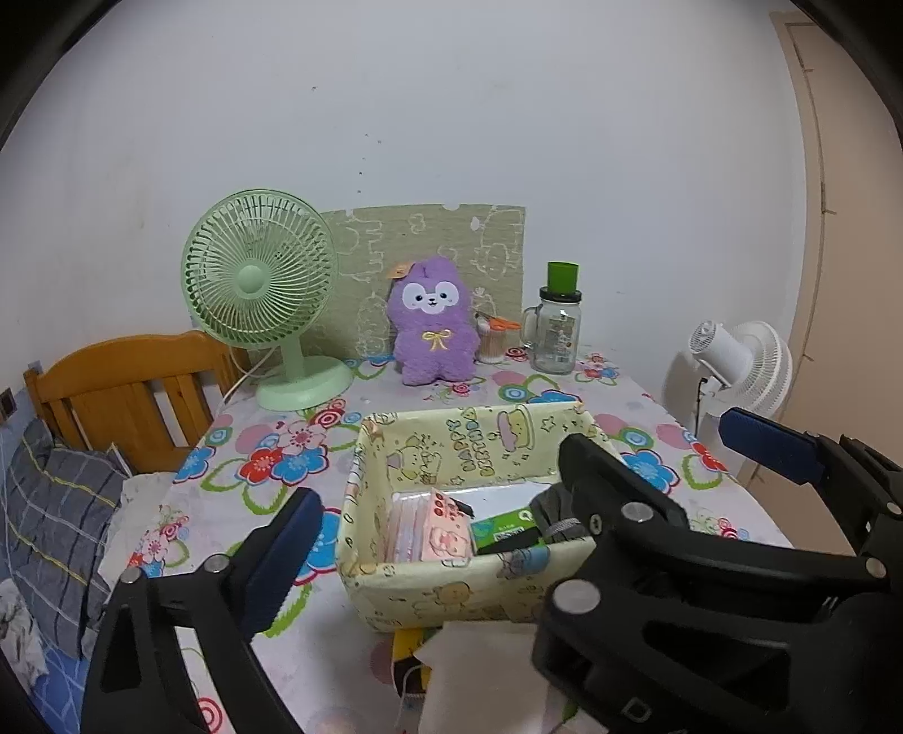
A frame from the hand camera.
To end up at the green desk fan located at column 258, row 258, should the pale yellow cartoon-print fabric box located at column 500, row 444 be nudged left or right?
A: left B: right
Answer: A
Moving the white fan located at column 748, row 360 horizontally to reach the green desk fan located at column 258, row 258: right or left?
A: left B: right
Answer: A
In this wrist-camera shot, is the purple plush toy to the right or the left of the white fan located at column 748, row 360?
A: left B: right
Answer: A
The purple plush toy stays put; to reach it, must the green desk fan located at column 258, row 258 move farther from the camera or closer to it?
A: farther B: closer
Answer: A
